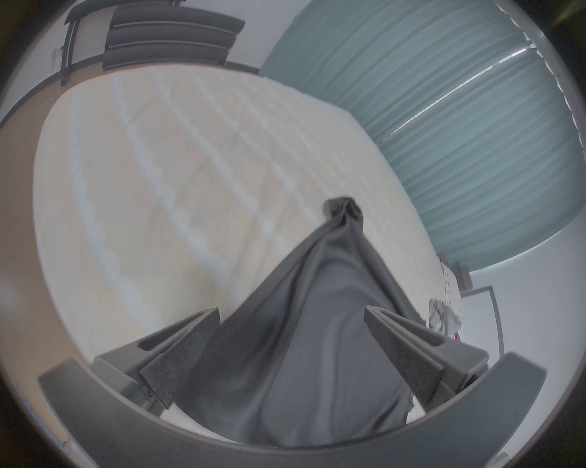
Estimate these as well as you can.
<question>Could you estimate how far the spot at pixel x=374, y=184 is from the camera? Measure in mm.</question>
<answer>513 millimeters.</answer>
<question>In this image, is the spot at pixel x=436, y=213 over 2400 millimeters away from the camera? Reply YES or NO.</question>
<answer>NO.</answer>
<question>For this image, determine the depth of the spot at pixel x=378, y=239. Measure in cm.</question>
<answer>35.9 centimeters.</answer>
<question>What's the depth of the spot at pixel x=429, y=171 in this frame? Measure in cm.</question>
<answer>104.0 centimeters.</answer>
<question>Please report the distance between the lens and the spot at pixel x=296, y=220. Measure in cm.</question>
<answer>21.9 centimeters.</answer>
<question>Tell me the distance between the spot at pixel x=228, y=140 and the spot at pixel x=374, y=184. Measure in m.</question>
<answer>0.499 meters.</answer>
